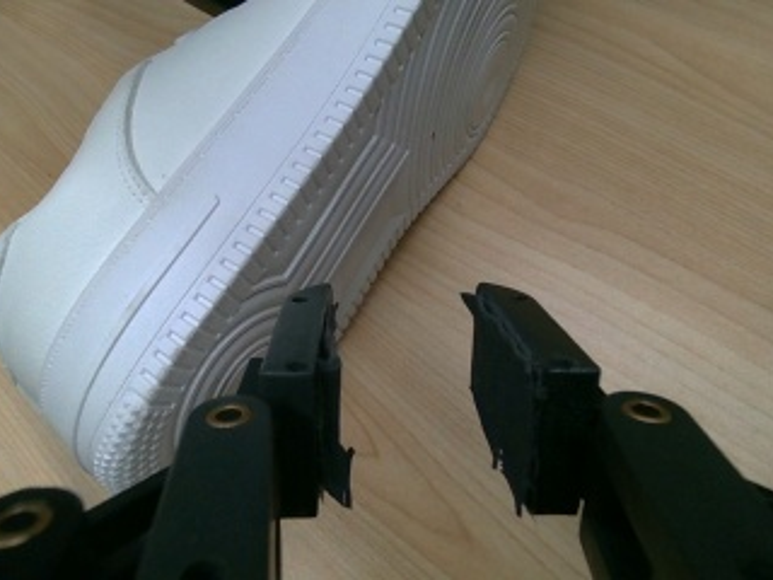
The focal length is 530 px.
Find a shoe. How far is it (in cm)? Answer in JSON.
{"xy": [283, 136], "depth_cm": 13.8}
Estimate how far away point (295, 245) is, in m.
0.141
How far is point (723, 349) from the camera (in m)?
0.186
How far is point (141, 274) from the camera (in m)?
0.131
